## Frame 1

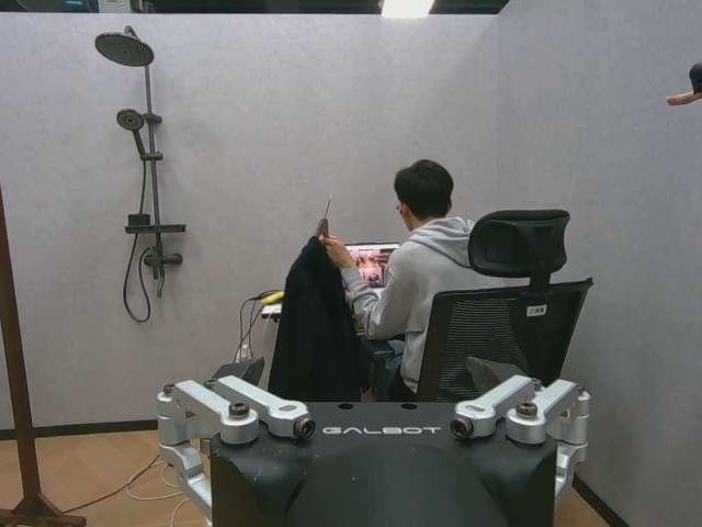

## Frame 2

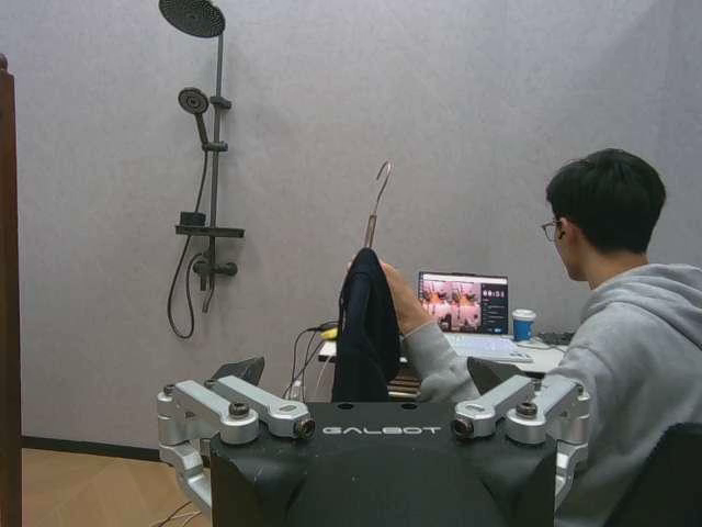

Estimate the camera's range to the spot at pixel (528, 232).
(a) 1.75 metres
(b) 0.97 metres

a

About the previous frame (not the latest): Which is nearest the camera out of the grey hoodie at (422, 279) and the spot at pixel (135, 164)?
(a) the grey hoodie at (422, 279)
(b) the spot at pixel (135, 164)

a

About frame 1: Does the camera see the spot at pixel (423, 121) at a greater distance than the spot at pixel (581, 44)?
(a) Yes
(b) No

a

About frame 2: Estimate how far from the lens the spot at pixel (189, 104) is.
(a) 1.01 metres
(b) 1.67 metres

b

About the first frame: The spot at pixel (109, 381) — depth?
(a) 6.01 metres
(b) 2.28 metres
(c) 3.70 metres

b

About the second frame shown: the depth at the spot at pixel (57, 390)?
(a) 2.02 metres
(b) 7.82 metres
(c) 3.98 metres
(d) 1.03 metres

a

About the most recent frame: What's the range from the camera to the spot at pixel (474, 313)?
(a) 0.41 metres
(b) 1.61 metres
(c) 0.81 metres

b

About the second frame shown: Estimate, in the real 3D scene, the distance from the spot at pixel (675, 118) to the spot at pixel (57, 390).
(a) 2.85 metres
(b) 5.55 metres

a

